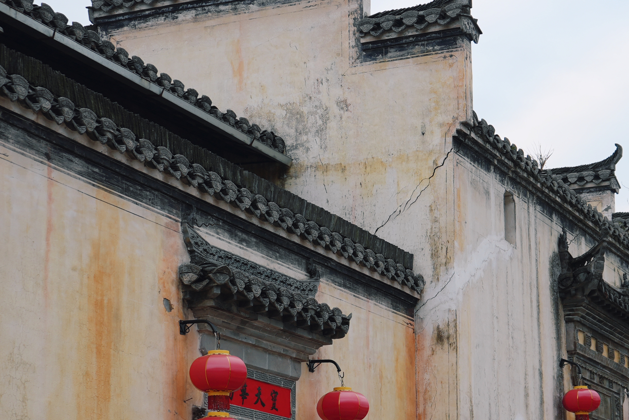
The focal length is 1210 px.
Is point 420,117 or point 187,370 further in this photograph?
point 420,117

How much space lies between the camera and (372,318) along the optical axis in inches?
417

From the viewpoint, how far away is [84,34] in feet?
30.6

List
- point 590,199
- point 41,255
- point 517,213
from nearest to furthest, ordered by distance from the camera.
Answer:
1. point 41,255
2. point 517,213
3. point 590,199

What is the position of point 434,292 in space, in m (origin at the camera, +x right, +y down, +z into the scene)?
(1.12, 0.76, 11.17)

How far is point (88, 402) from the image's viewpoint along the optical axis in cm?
726

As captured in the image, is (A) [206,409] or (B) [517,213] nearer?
(A) [206,409]

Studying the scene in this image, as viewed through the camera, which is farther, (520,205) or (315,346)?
(520,205)

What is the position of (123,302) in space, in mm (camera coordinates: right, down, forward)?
(-1204, 588, 7715)

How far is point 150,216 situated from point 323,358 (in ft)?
7.60

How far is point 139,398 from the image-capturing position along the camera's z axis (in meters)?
7.73

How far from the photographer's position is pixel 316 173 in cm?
1174

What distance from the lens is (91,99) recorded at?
7.82 m

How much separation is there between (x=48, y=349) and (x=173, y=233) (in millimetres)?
1572

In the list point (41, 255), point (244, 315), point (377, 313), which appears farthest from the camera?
point (377, 313)

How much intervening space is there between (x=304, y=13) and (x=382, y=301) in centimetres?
318

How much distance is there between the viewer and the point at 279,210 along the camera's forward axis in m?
9.33

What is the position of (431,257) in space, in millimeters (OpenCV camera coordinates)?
(1092, 439, 11233)

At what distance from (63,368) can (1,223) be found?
3.03 feet

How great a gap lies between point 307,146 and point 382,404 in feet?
9.09

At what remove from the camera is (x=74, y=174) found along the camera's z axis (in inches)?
293

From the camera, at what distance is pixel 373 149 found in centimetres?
1156

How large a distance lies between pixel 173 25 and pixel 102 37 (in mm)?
1179
